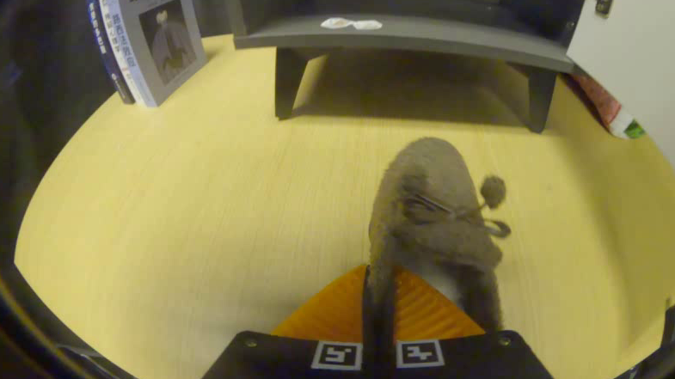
**Question:** How much distance separates the camera from the surface at (179,128), in cm? No need to be exact.
**Answer:** 33 cm.

**Question:** From where the camera sits, does the small white scrap near (345,22) lie nearer than the surface at (352,100)? Write 1 for yes and 0 for no.
**Answer:** 1

**Question:** Quick one: depth of the surface at (432,357), in cm? No need to be exact.
**Answer:** 7 cm.

**Question:** Is the surface at (158,35) more than 14 cm from where the picture was taken? Write 1 for yes and 0 for no.
**Answer:** 1

